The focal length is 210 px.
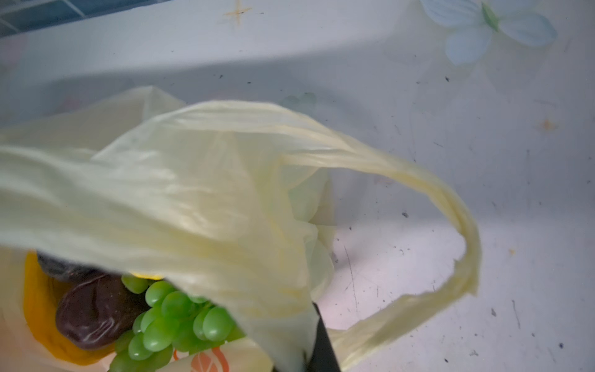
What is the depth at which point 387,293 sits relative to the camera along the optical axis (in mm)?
173

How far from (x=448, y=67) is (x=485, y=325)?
20.7 centimetres

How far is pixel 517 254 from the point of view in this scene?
0.537 ft

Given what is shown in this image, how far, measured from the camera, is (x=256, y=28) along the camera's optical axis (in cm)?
23.4

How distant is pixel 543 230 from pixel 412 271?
0.340ft

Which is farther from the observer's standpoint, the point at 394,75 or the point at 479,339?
the point at 394,75

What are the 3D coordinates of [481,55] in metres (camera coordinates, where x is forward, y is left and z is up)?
(0.191, -0.163, 0.119)

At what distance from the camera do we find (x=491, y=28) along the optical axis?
0.633 ft

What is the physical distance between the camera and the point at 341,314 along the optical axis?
17.6 centimetres

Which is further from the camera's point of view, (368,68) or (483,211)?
(368,68)

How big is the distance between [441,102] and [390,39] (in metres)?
0.08

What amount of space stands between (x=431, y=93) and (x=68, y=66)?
436mm

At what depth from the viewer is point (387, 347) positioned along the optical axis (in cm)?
16.7

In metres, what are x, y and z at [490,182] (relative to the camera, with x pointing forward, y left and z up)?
(0.174, -0.157, 0.010)

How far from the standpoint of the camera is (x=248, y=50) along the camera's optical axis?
232mm

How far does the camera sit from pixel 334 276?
18.2cm

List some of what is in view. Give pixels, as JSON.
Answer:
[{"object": "loop handle", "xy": [450, 199]}]

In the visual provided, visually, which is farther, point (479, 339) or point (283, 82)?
point (283, 82)
